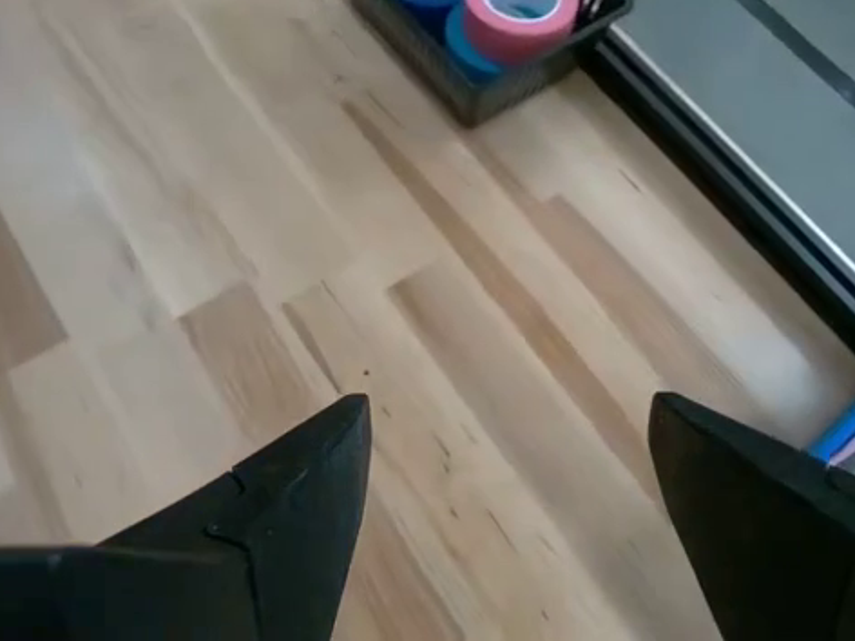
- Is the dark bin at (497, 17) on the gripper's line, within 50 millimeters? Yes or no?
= no
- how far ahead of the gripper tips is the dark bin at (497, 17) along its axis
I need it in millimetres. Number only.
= 243
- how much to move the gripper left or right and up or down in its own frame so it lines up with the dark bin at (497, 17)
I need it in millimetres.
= 7 to the right; 94 up
